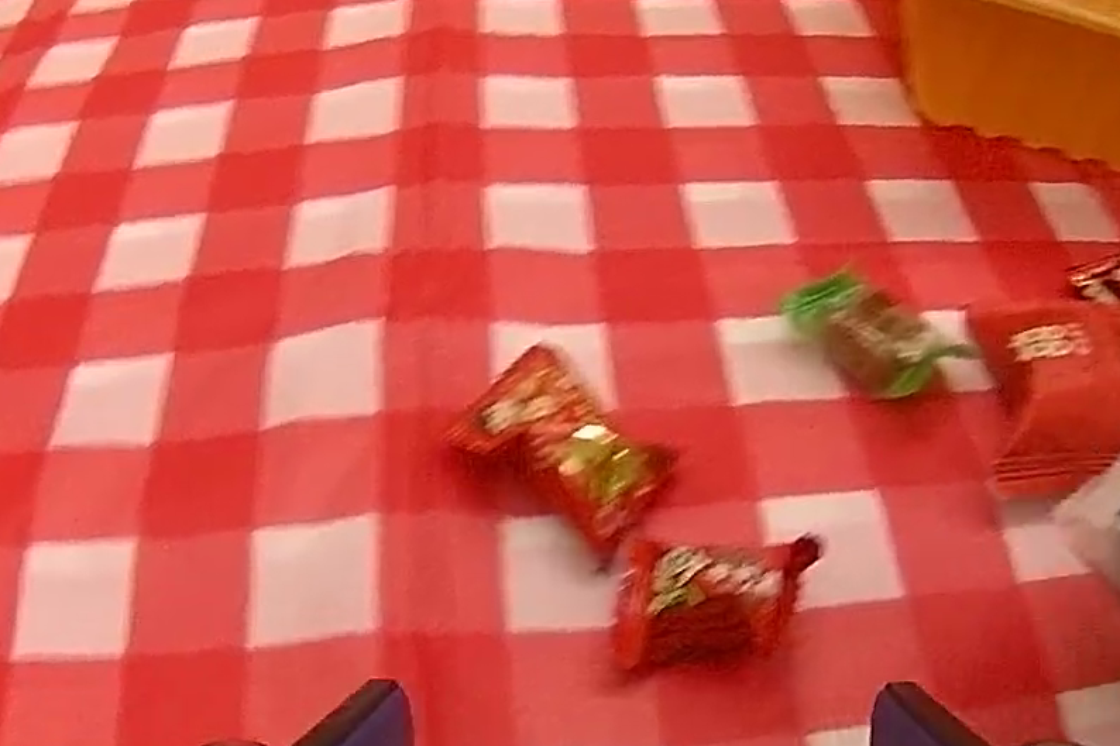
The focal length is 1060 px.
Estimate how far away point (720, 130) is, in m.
0.315
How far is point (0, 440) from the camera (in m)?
0.226
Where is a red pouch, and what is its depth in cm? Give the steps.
Pixel: (690, 598)
Opposite edges: (617, 605), (795, 601)
Size in pixels = sqrt((795 - 617)**2 + (605 - 601)**2) = 178 px
Physical size ~ 3.4 cm
Distance from the camera = focal length * physical size / size in pixels = 1060 * 3.4 / 178 = 20.2 cm
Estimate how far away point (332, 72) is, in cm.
32.2
